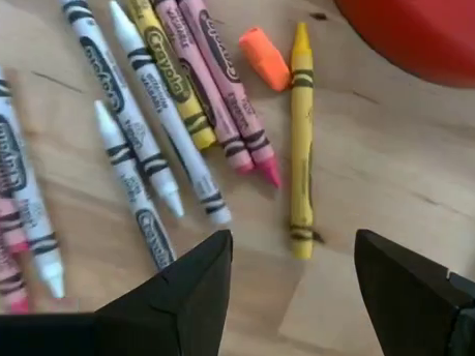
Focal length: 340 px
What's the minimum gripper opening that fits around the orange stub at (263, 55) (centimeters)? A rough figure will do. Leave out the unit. 1
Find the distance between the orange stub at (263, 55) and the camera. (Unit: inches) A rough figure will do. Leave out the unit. 5
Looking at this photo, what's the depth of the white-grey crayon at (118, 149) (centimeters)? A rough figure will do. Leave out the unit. 13
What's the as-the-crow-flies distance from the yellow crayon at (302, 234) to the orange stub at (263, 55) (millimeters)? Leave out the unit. 72
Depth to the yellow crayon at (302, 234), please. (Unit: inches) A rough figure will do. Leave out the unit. 5
